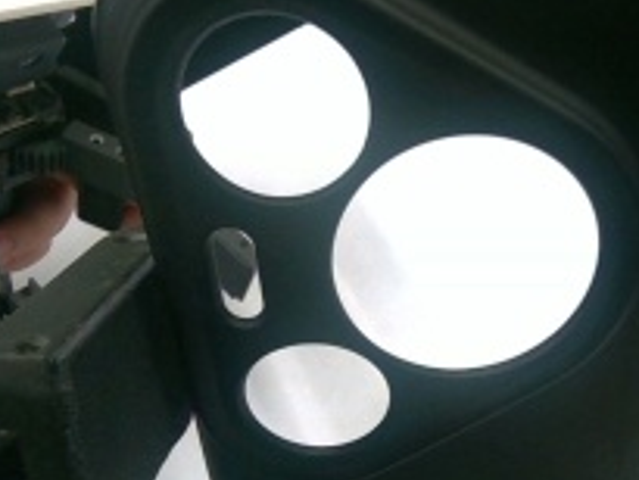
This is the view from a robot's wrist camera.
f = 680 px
Can you tell how far pixel (512, 42) is from the camera? [cm] Answer in a sentence. -> The range from the camera to pixel (512, 42) is 6.2 cm.
Camera-to-pixel (10, 447) range? [cm] Answer in a sentence. -> Seen from the camera, pixel (10, 447) lies at a depth of 6.2 cm.
Compute the depth of pixel (70, 129) in camera coordinates. [cm] Answer in a sentence. -> Pixel (70, 129) is at a depth of 26.6 cm.
Compared to pixel (213, 419), how much farther from the lens is pixel (107, 207)? [cm] Answer in a sentence. -> The depth of pixel (107, 207) exceeds that of pixel (213, 419) by 19.3 cm.
How much distance separates the camera from pixel (241, 63)? [cm] Answer in a sentence. -> Measured from the camera, pixel (241, 63) is 51.8 cm away.
Please tell me the depth of pixel (26, 160) as seen from the camera. [cm] Answer in a sentence. -> Pixel (26, 160) is at a depth of 26.2 cm.
Quick check: how far is pixel (26, 160) from pixel (10, 447)? [cm] Answer in a sentence. -> The Euclidean distance from pixel (26, 160) to pixel (10, 447) measures 21.9 cm.
